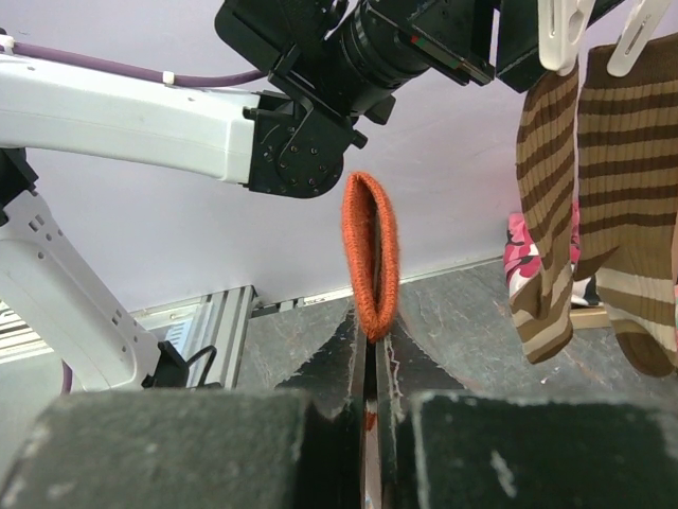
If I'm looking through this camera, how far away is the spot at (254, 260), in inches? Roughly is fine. 31 inches from the camera.
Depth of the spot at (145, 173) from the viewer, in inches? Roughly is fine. The depth is 27 inches.
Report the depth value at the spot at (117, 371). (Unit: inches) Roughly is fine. It's 17 inches away.
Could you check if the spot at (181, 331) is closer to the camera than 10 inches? No
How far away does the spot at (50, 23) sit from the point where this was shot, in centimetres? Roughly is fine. About 58 centimetres from the camera.
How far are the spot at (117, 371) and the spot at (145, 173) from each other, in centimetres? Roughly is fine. roughly 34 centimetres
